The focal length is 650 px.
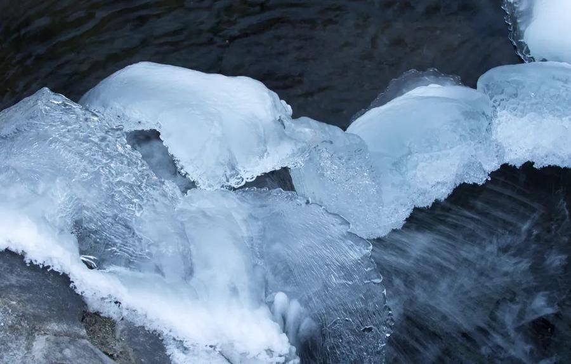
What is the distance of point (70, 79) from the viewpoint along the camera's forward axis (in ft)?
11.8

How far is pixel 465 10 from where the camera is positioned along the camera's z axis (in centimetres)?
383

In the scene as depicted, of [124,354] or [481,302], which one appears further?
[481,302]

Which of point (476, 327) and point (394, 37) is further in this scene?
point (394, 37)

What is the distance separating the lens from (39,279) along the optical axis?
214 cm

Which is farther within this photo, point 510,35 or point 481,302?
point 510,35

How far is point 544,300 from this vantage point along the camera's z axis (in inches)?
122

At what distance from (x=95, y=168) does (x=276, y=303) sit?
834 millimetres

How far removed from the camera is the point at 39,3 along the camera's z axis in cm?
383

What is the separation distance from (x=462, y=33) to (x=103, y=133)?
2255 mm

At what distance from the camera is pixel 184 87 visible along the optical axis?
2.93 m

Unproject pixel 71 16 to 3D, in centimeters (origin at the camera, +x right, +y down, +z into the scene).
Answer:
(-126, -97, 380)

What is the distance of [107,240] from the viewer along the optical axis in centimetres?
227

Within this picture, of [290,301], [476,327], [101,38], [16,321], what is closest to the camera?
[16,321]

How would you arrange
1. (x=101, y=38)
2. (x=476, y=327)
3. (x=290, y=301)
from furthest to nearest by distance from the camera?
(x=101, y=38) > (x=476, y=327) > (x=290, y=301)

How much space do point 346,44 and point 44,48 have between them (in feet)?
5.64

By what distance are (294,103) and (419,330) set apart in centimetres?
137

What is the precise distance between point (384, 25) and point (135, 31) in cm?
144

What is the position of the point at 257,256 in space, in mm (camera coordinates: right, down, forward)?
(-106, 288, 2490)

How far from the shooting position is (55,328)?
2.10 m

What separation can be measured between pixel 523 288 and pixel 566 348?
1.10 ft

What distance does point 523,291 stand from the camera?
10.2ft

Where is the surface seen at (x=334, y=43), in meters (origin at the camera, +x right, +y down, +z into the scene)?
(0.28, -0.79, 3.69)
